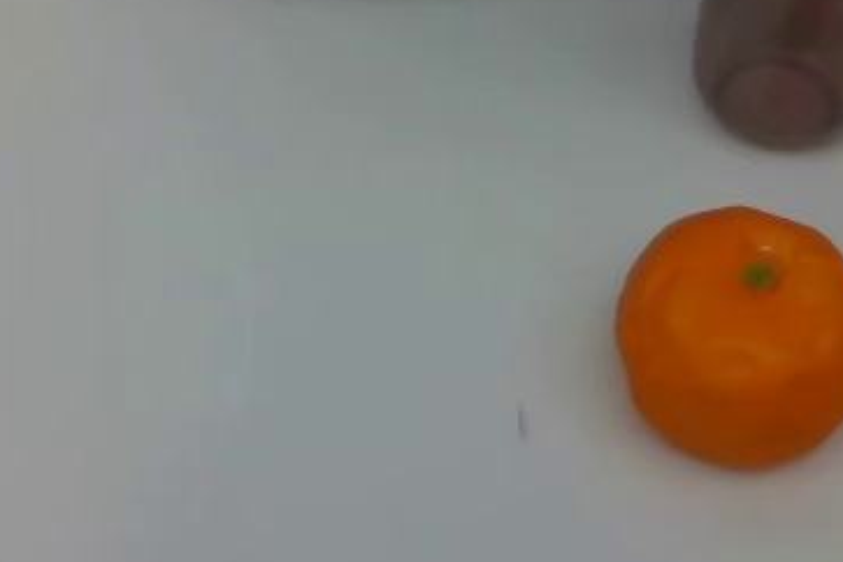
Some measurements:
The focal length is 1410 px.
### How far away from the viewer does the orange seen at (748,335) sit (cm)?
39.2 centimeters.

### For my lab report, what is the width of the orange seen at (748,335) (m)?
0.075 meters.

